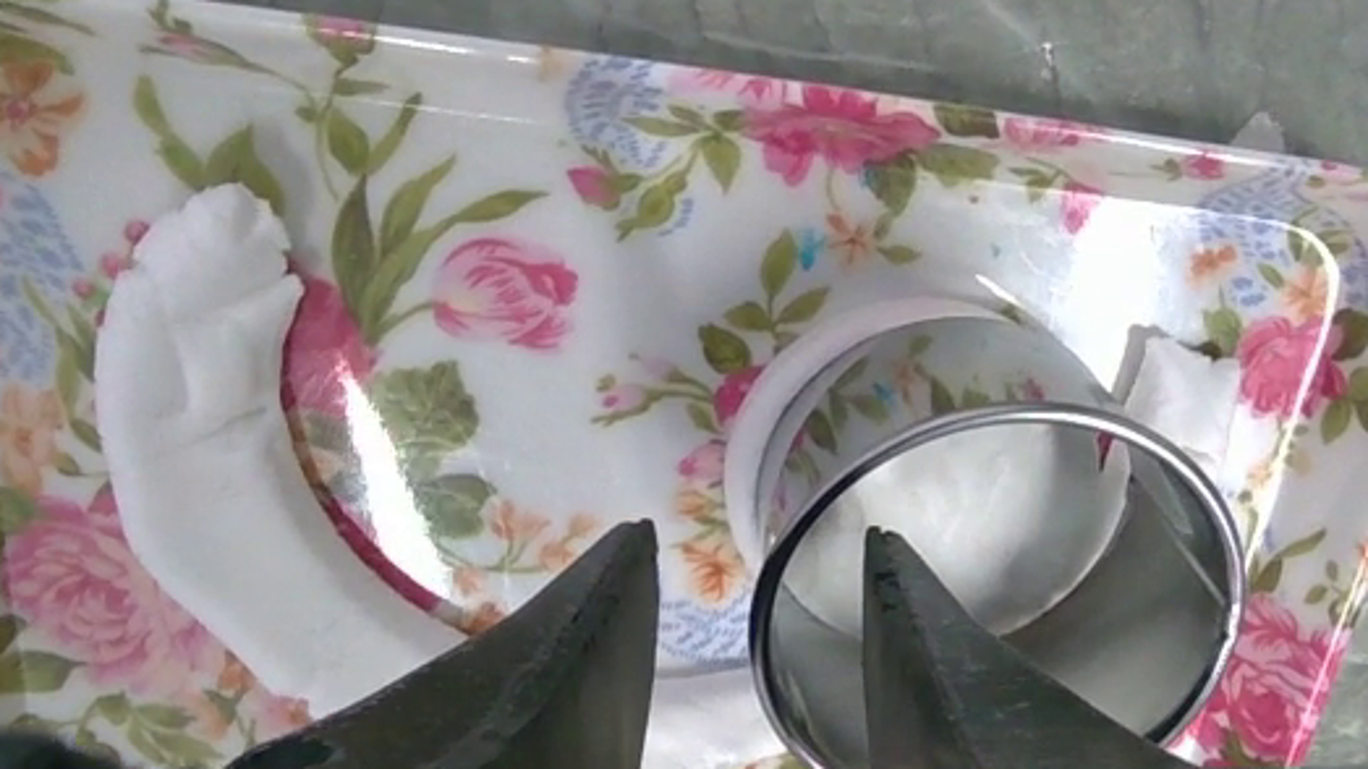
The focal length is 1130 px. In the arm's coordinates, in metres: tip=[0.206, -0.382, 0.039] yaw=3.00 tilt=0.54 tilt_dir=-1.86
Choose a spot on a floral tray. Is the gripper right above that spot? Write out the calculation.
Floral tray: at (581, 221)
Spot straight below the gripper: (754, 503)
Gap right in the image ≈ -0.023 m
Gap up in the image ≈ 0.039 m
Image right, in the arm's axes = (cos(yaw), sin(yaw)) = (cos(3.00), sin(3.00)) = (-0.990, 0.141)
Image up, in the arm's axes = (-sin(yaw), cos(yaw)) = (-0.141, -0.990)
Move = gap right × image right + gap up × image up = -0.023 × (-0.990, 0.141) + 0.039 × (-0.141, -0.990) = (0.017, -0.042) m
Goal = tip + move = (0.206, -0.382) + (0.017, -0.042) = (0.223, -0.424) m
Length of the move = √(0.017² + (-0.042)²) = 0.045 m
Lined up (within 0.02 m)? 0.045 ≥ 0.02, so no
